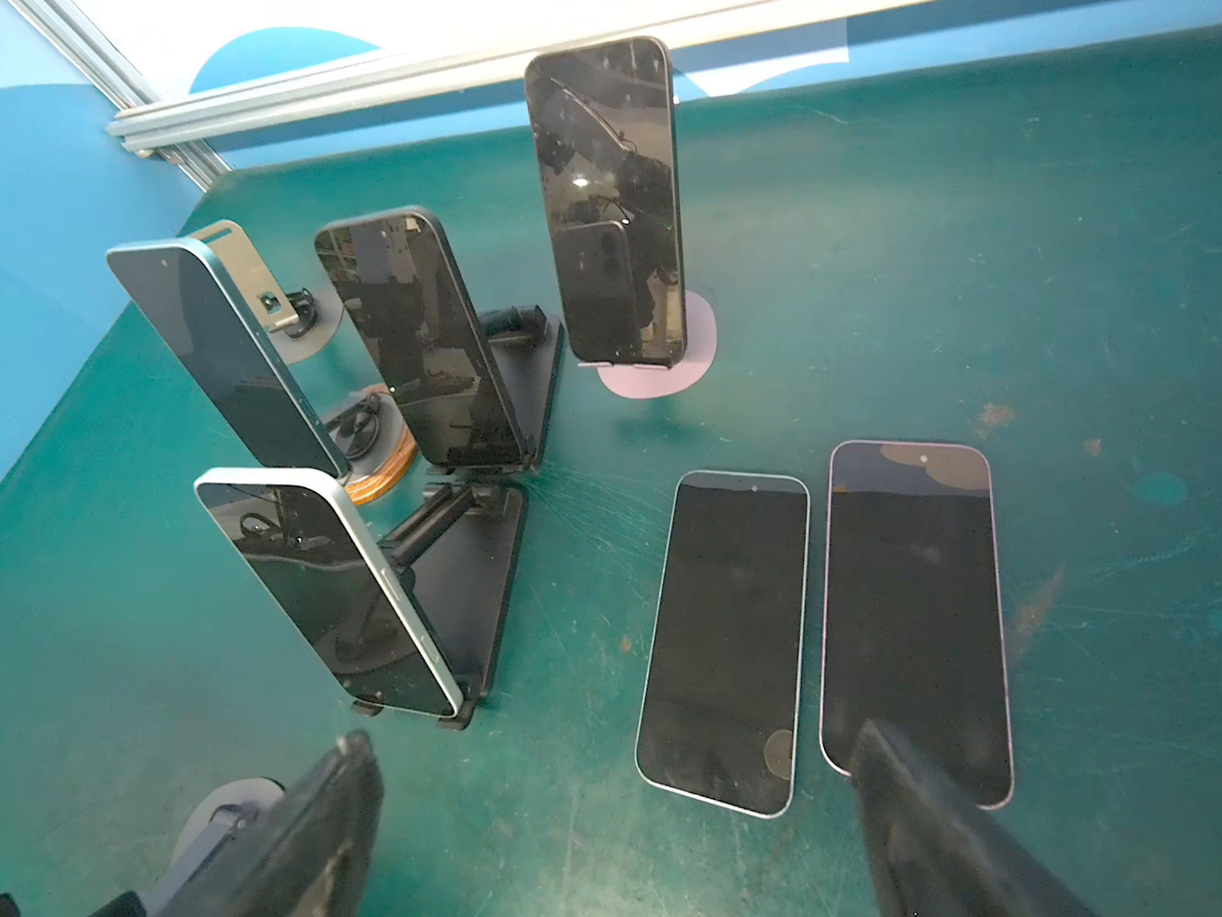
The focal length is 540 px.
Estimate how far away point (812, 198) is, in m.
0.383
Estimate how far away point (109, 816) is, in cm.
33.0
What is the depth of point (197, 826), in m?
0.309
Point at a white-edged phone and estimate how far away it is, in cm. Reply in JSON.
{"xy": [286, 516], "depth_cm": 21.3}
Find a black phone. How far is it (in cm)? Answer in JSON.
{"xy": [910, 634], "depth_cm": 24.7}
